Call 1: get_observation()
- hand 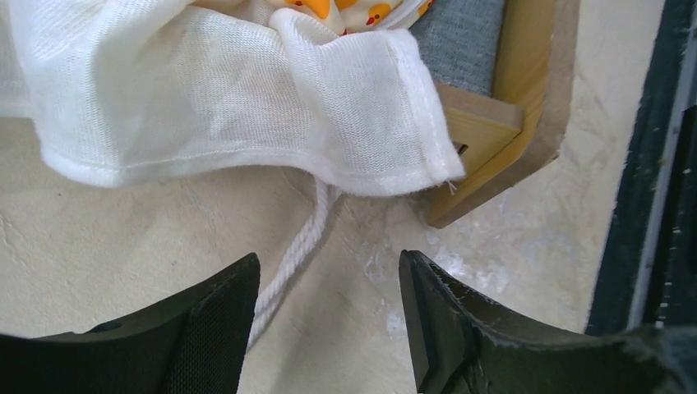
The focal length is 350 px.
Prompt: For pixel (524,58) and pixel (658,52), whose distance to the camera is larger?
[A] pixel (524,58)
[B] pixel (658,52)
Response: [B] pixel (658,52)

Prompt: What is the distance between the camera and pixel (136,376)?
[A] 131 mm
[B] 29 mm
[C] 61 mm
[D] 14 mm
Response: [C] 61 mm

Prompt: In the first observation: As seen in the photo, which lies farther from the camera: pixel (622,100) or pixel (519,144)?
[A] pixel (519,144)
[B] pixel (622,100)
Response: [B] pixel (622,100)

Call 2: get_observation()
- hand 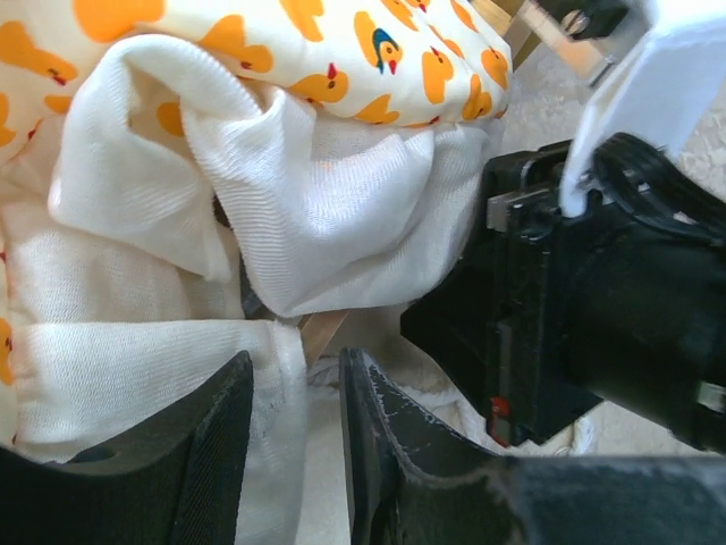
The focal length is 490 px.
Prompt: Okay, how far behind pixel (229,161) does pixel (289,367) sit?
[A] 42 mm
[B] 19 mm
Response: [A] 42 mm

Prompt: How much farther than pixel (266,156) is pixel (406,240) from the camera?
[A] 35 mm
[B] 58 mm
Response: [B] 58 mm

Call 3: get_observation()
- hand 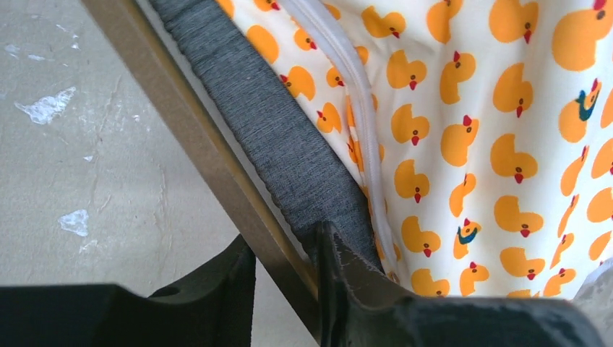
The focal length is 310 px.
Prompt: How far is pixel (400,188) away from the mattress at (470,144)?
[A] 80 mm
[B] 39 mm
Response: [B] 39 mm

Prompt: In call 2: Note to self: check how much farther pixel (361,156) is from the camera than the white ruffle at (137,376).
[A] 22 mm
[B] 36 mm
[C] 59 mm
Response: [A] 22 mm

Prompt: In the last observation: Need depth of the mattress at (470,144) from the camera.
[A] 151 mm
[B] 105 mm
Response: [A] 151 mm

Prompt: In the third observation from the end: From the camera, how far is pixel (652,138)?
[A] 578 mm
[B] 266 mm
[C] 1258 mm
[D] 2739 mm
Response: [B] 266 mm

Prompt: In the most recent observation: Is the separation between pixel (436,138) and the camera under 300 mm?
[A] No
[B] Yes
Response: [B] Yes

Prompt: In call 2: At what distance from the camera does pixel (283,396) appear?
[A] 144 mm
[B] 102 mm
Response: [A] 144 mm

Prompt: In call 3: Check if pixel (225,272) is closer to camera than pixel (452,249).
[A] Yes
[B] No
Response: [A] Yes

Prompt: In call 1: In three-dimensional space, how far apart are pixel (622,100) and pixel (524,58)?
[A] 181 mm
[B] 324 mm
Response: [A] 181 mm

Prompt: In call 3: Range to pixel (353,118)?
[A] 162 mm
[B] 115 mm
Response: [A] 162 mm

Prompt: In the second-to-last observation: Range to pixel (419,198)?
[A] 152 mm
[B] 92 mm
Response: [A] 152 mm

